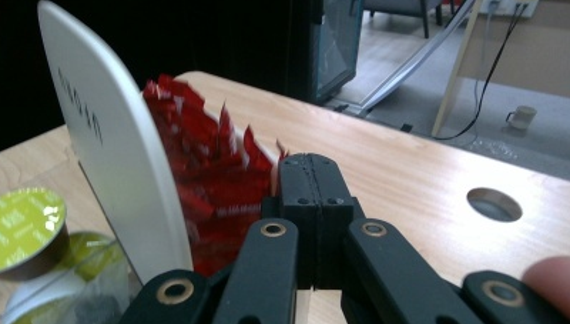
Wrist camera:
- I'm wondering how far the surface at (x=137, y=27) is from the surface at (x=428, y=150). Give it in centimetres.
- 117.3 cm.
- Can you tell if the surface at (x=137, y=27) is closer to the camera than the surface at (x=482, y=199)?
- Nope.
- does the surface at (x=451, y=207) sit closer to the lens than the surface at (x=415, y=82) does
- Yep.
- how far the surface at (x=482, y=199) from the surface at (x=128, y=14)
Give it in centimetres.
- 124.7 cm.
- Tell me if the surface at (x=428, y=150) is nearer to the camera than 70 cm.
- Yep.
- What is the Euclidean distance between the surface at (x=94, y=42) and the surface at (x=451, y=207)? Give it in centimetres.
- 33.5 cm.
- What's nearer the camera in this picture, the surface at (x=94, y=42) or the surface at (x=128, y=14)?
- The surface at (x=94, y=42).
